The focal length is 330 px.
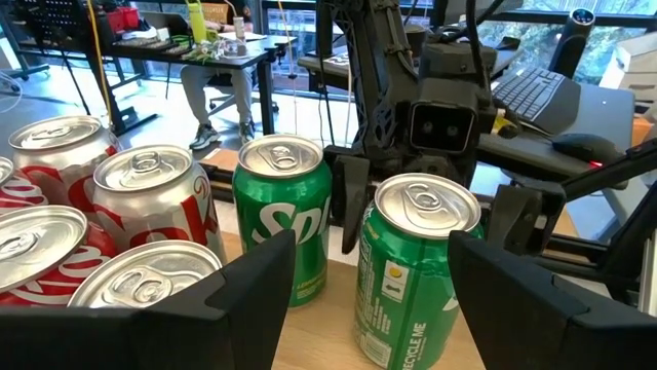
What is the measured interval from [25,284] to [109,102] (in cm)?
295.1

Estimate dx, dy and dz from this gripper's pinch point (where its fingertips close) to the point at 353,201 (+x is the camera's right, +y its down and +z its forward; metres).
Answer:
(0.006, -0.010, 0.129)

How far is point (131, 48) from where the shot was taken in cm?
184.7

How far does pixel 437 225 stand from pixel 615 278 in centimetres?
47.0

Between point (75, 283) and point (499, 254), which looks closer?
point (499, 254)

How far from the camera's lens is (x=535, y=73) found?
0.987m

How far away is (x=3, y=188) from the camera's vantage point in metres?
0.183

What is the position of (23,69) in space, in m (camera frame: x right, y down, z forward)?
(-3.170, -1.225, 3.388)

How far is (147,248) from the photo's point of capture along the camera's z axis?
0.460ft

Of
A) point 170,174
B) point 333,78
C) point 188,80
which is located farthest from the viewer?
point 188,80

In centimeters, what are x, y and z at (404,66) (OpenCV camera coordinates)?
(8.3, -13.9, 37.6)

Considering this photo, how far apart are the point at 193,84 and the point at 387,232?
2571 millimetres

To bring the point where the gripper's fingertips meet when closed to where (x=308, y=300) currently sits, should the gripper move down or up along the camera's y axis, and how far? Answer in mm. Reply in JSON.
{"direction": "down", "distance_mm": 69}

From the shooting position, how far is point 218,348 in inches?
2.41

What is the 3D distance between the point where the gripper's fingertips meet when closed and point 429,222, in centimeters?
6.3

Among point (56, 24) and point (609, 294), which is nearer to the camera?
point (609, 294)

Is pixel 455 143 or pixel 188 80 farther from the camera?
pixel 188 80

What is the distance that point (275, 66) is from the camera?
2.559 meters

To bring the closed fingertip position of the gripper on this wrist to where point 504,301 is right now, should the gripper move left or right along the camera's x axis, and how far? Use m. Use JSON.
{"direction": "right", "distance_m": 0.026}

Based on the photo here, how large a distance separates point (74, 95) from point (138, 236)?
3.993 metres

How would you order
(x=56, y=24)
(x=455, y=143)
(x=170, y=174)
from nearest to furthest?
(x=170, y=174) < (x=455, y=143) < (x=56, y=24)

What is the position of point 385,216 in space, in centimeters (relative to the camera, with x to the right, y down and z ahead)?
(2.6, 1.3, 16.2)

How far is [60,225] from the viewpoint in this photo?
0.501 ft

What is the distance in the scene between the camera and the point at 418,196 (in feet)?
0.573

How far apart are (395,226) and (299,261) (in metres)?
0.094

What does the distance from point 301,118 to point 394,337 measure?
2517 mm

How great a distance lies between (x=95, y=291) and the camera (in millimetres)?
123
